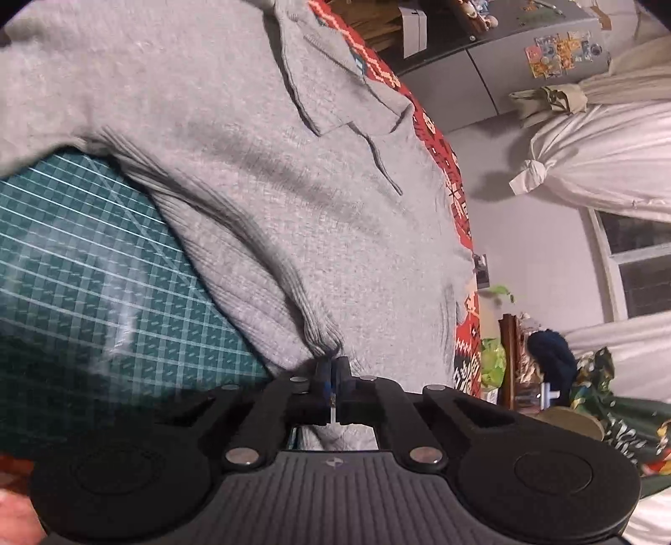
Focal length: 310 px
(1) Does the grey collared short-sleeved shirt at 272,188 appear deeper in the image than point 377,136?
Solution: No
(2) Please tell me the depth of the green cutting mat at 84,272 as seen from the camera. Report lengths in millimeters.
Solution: About 95mm
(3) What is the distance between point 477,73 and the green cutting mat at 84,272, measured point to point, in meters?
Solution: About 1.82m
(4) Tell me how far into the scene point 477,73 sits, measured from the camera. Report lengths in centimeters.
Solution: About 122cm
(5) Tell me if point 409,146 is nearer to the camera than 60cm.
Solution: Yes
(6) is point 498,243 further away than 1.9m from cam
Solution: No
